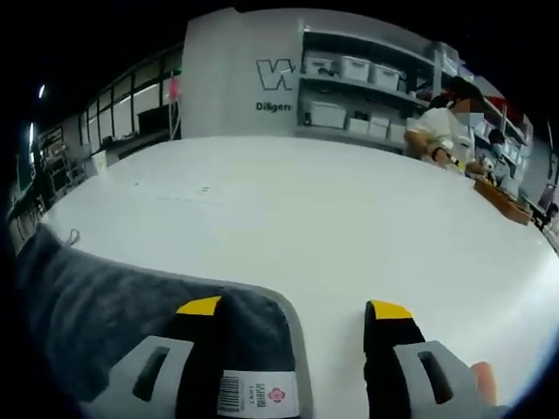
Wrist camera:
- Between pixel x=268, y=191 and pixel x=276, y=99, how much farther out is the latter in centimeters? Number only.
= 174.9
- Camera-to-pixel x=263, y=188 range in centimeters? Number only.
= 28.8
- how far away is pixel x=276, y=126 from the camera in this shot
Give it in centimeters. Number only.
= 222.1
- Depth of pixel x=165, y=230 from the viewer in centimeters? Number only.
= 18.5
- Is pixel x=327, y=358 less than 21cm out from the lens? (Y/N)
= Y
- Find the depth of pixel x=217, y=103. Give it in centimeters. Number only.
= 197.8
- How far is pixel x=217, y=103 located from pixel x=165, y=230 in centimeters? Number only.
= 249.9
